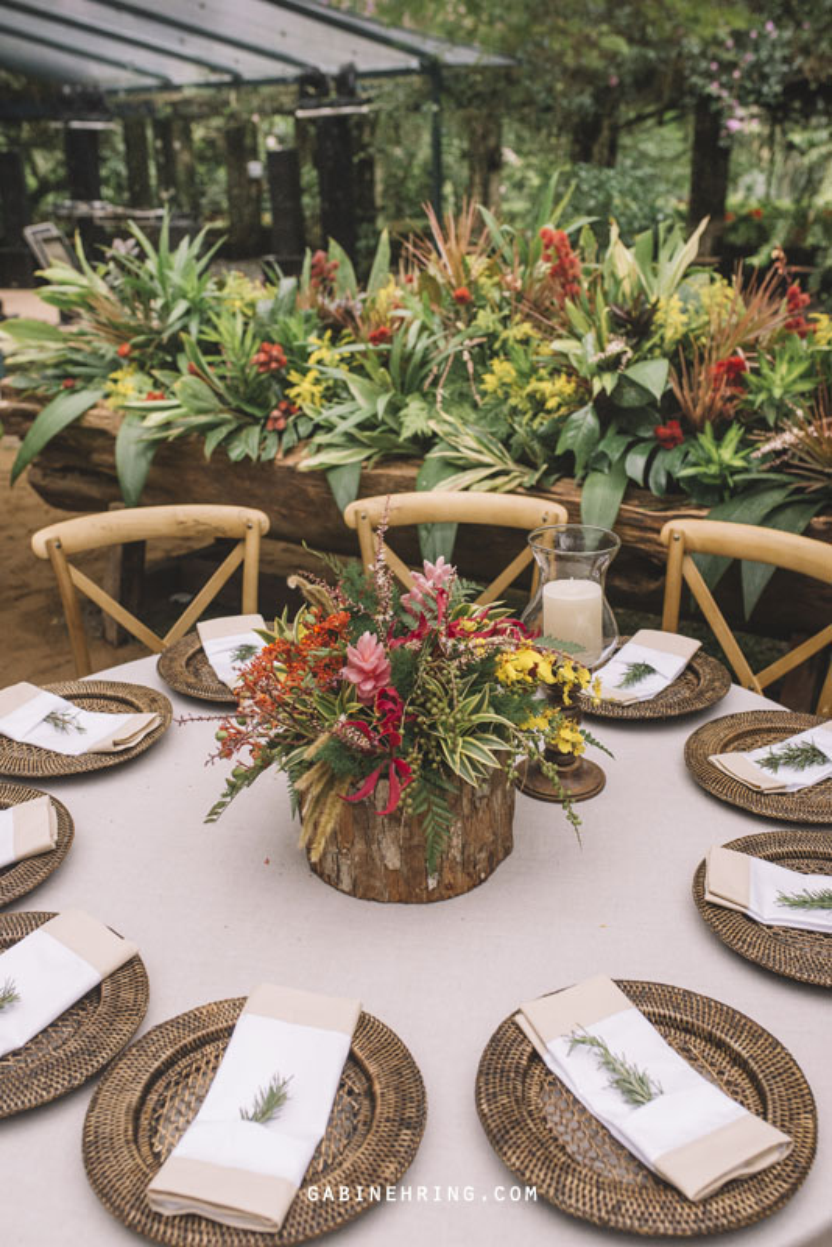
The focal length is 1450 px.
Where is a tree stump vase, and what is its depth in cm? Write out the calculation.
Location: (402, 847)
Edges: (313, 870), (511, 825)
Size in the image = √((511 − 313)² + (870 − 825)²) = 203 px
Actual size ≈ 23.1 cm
Depth = focal length × actual size ÷ size in the image = 1450 × 23.1 ÷ 203 = 165.0 cm
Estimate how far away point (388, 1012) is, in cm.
149.4
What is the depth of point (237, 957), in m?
1.580
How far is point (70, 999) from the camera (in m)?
1.499
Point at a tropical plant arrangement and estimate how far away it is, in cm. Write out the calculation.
Location: (399, 702)
Edges: (222, 724), (589, 677)
Size in the image = √((589 − 222)² + (724 − 677)²) = 370 px
Actual size ≈ 41.3 cm
Depth = focal length × actual size ÷ size in the image = 1450 × 41.3 ÷ 370 = 161.9 cm
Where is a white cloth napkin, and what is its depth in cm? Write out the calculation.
Location: (675, 1113)
Edges: (532, 1001), (753, 1172)
Size in the image = √((753 − 532)² + (1172 − 1001)²) = 279 px
Actual size ≈ 26.3 cm
Depth = focal length × actual size ÷ size in the image = 1450 × 26.3 ÷ 279 = 136.7 cm
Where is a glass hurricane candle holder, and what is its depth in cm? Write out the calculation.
Location: (574, 633)
Edges: (561, 801), (577, 524)
Size in the image = √((577 − 561)² + (801 − 524)²) = 277 px
Actual size ≈ 36.0 cm
Depth = focal length × actual size ÷ size in the image = 1450 × 36.0 ÷ 277 = 188.4 cm
